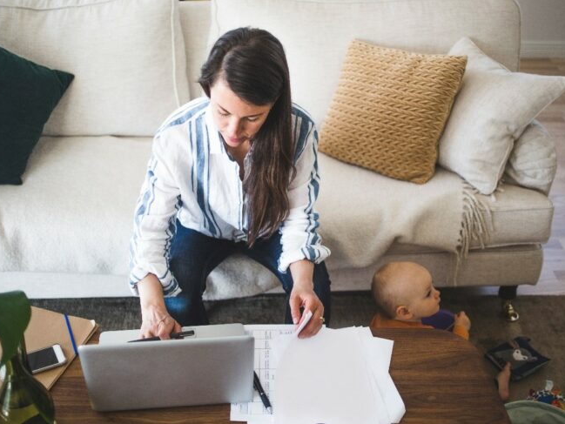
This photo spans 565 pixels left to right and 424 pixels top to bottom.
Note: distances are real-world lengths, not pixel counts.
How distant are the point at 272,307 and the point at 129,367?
3.29 ft

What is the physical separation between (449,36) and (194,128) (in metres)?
1.00

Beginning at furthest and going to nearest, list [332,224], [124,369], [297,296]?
[332,224] > [297,296] > [124,369]

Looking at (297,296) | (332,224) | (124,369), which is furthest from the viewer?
(332,224)

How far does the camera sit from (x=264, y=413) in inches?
43.2

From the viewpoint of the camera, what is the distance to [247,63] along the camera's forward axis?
115 cm

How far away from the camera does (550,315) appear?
1.98 m

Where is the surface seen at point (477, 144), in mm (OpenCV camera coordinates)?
(536, -184, 1769)

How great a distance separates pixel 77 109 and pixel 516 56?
1.39 m

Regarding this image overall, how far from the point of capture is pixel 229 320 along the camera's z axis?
1.93 metres

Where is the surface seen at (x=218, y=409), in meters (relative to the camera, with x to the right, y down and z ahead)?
(-0.11, 0.34, 1.11)

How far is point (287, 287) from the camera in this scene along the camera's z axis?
1.52 metres

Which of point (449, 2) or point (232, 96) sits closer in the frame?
point (232, 96)

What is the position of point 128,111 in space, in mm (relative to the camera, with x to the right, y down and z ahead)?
(-482, -313, 1990)

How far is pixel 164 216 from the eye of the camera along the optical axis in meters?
1.39

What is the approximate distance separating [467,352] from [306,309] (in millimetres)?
317

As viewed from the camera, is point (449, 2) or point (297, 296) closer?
point (297, 296)

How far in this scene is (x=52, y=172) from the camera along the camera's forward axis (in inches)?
71.9

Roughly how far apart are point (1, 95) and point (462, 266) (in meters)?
1.39

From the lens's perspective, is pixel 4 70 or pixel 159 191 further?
pixel 4 70

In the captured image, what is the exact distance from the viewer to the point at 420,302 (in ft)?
5.28

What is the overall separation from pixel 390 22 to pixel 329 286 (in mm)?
905

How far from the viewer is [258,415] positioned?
1096mm
